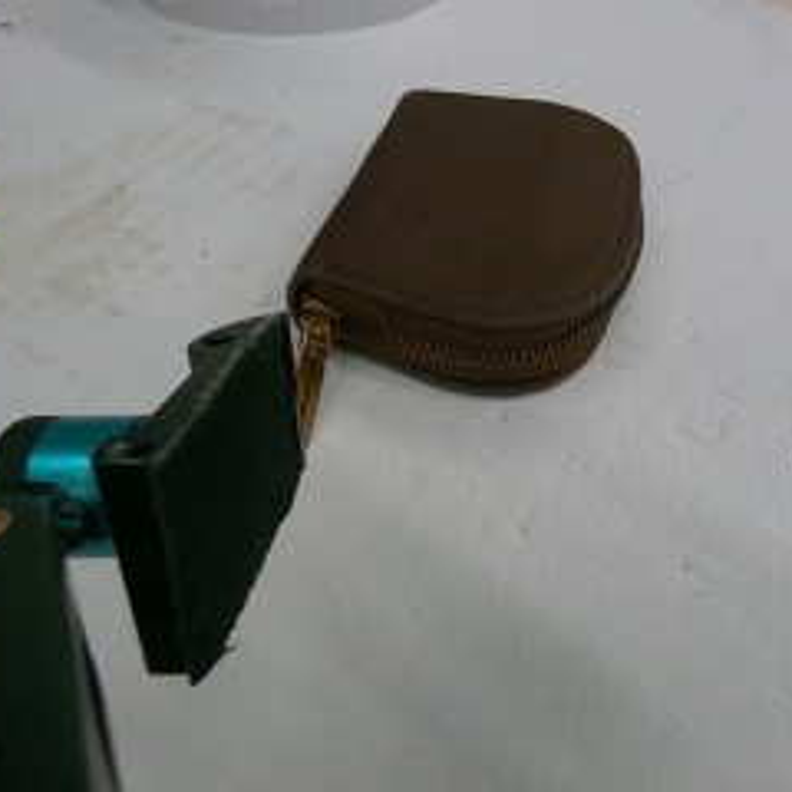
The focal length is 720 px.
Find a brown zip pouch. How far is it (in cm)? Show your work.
Pixel: (463, 275)
Edges: (299, 270), (640, 235)
Apparent size = sqrt((640 - 299)^2 + (270 - 235)^2) = 343 px
True size ≈ 9.1 cm
Depth = focal length * true size / apparent size = 720 * 9.1 / 343 = 19.1 cm
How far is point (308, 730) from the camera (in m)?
0.136
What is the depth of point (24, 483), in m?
0.076
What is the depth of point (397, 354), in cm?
18.5
